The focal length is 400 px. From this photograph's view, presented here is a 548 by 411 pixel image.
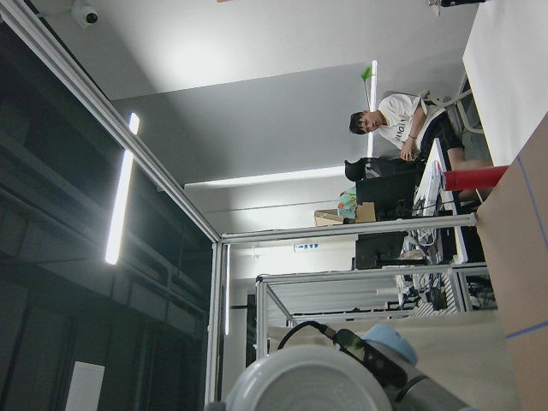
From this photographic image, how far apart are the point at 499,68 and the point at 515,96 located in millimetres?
146

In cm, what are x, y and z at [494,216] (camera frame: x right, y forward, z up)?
(66.4, 119.7, -3.6)

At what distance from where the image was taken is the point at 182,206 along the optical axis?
1167 mm

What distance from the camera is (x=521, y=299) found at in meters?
1.064

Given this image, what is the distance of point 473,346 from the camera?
171.7 cm

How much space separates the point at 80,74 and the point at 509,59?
47.74 inches

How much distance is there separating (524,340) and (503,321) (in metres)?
0.138

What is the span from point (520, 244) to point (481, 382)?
0.917 meters

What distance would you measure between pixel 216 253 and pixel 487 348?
4.073 ft

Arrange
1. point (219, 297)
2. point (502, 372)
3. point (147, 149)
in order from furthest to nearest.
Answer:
point (502, 372)
point (219, 297)
point (147, 149)

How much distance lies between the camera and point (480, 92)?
147.1cm

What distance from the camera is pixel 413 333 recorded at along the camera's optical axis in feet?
5.844

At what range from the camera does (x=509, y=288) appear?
1.133m

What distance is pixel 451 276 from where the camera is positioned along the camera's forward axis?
1.889 meters

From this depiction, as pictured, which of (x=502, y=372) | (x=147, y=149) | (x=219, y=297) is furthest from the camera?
(x=502, y=372)

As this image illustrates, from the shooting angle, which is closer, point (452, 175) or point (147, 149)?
point (147, 149)

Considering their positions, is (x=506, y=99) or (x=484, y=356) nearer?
(x=506, y=99)

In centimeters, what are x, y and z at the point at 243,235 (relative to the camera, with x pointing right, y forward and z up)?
(-11.7, 147.7, -11.5)

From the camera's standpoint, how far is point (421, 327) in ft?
5.867

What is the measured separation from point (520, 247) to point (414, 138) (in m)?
2.148

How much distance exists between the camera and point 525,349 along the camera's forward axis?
1068mm

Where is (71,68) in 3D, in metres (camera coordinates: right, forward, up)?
(-0.356, 0.691, 0.238)

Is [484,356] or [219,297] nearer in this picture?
[219,297]
